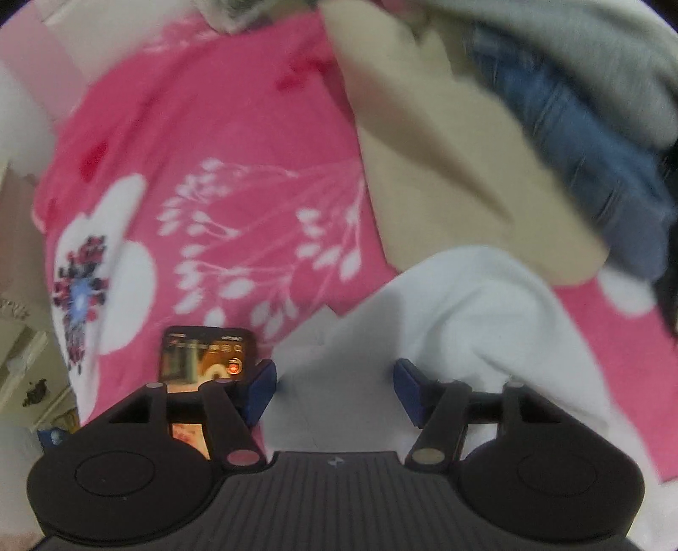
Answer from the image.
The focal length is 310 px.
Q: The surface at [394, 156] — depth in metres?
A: 0.203m.
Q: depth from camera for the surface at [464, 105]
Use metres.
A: 0.159m.
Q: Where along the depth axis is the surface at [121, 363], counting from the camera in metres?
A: 0.197m.
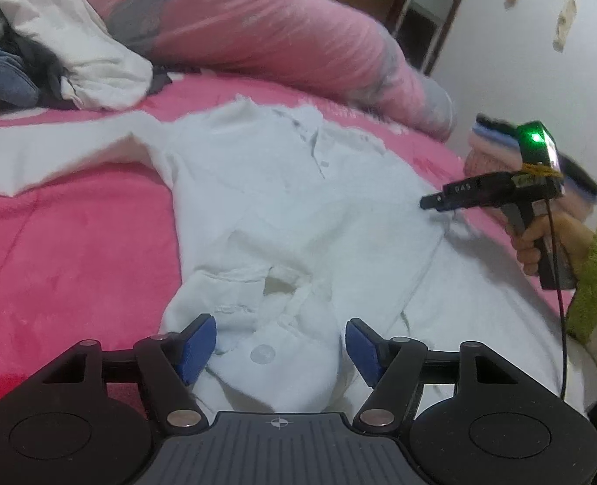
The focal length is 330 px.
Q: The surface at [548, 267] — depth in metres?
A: 0.276m.
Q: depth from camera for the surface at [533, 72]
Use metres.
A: 1.207m.
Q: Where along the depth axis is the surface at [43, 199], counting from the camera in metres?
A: 0.173m.
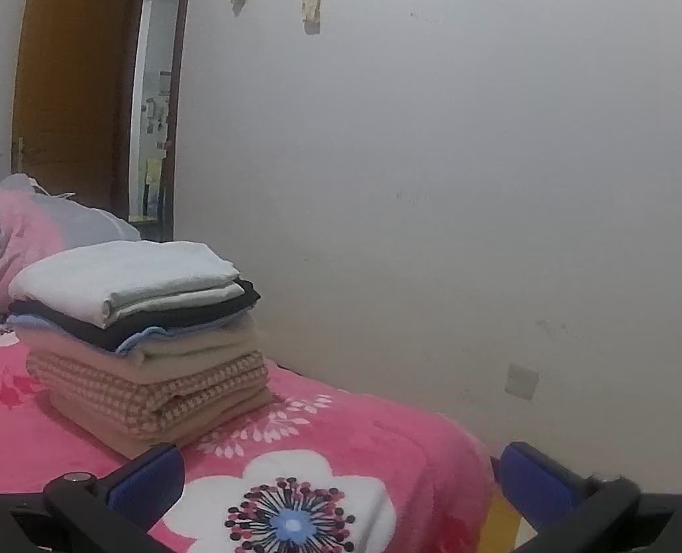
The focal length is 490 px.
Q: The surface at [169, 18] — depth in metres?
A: 2.389m.
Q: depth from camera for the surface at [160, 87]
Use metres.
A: 2.662m.
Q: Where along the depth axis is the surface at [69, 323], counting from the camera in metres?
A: 0.464m.
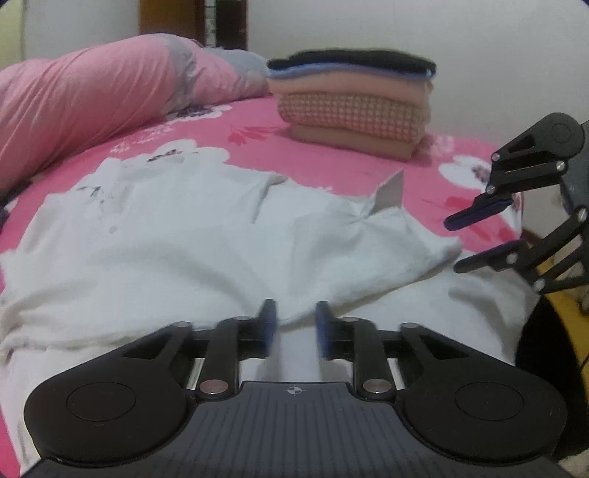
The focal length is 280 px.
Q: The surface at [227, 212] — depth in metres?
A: 0.279m.
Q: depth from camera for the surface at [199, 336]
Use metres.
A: 0.087m.
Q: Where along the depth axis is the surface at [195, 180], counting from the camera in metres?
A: 0.350m.
